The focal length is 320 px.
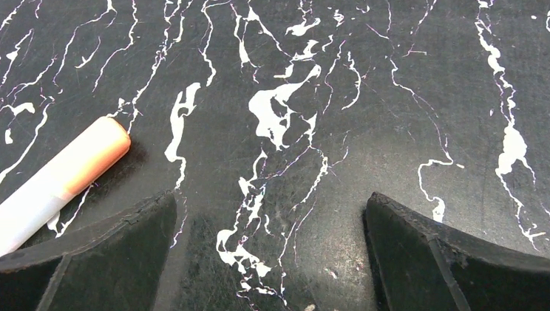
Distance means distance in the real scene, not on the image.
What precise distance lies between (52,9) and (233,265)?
233 mm

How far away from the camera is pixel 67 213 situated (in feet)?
0.563

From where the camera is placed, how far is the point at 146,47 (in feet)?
0.696

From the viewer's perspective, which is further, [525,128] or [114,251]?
[525,128]

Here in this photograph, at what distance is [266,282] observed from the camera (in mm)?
147

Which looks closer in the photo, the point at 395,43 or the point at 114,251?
the point at 114,251

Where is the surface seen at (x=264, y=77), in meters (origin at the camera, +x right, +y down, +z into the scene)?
(-0.006, -0.046, 0.192)

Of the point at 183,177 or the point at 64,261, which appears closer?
the point at 64,261

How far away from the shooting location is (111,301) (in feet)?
0.294

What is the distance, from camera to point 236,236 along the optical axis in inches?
6.18

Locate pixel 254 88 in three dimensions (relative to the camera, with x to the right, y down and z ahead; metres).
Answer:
(-0.012, -0.040, 0.190)

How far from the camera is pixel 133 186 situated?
0.570 feet

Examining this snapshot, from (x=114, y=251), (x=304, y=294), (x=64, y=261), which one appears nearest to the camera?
(x=64, y=261)

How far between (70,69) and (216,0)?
0.108 meters

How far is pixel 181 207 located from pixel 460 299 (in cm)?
13.0

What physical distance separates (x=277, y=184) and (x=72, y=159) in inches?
4.24

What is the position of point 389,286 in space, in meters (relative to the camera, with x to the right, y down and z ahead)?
(0.044, 0.050, 0.121)

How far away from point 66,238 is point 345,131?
5.22 inches

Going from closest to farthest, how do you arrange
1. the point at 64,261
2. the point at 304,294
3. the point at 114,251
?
1. the point at 64,261
2. the point at 114,251
3. the point at 304,294

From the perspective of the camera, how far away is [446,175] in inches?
6.17

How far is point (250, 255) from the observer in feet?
0.500

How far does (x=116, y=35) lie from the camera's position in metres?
0.219

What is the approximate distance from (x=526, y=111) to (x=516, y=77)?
0.021m
